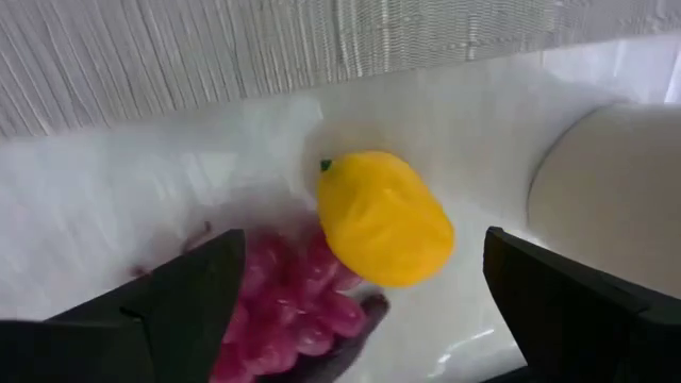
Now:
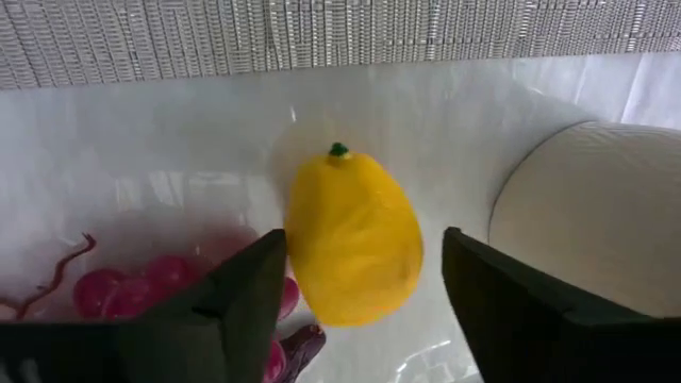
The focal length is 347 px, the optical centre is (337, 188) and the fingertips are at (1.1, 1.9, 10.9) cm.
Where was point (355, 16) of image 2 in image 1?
[407, 30]
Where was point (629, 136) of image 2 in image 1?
[658, 113]
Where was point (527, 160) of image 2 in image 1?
[561, 141]
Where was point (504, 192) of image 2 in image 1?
[540, 173]
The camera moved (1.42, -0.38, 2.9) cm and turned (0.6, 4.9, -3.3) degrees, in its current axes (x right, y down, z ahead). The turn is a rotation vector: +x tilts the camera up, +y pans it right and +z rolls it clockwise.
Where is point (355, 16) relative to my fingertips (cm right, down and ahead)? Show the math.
Match in image 1: (407, 30)
Lens distortion: small
With the camera's turn undone = (407, 30) rotated by (-0.6, -4.9, 3.3) degrees = (385, 40)
Disparity in x = 385 - 355 = 30 px
Pixels from centre = 385 - 337 = 48 px
Depth = (focal length · move right - pixels from centre · move ahead) / disparity = (347 · 1.42 - 48 · 2.9) / 30 = (492.74 - 139.2) / 30 = 353.54 / 30 = 11.8 cm
Right of the camera = (x - centre x) · depth / focal length = (355 - 337) · 11.8 / 347 = 0.6 cm
Down from the camera = (y - centre y) · depth / focal length = (16 - 188) · 11.8 / 347 = -5.8 cm
From the fingertips = (right, down, depth) - fingertips = (0.6, -5.8, 11.8) - (1.1, 1.9, 10.9) = (-0.5, -7.7, 0.9) cm
Between the fingers? no
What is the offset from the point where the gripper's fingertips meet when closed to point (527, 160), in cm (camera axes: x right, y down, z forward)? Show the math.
Match in image 1: (561, 141)
Lens distortion: small
With the camera's turn undone = (561, 141) rotated by (-0.6, -4.9, 3.3) degrees = (523, 158)
Disparity in x = 523 - 527 = -4 px, too small to triangulate
Depth by eye ≈ 15.7 cm
Right of the camera = (x - centre x) · depth / focal length = (527 - 337) · 15.7 / 347 = 8.6 cm
Down from the camera = (y - centre y) · depth / focal length = (160 - 188) · 15.7 / 347 = -1.3 cm
From the fingertips = (right, down, depth) - fingertips = (8.6, -1.3, 15.7) - (1.1, 1.9, 10.9) = (7.5, -3.2, 4.8) cm
Between the fingers? no
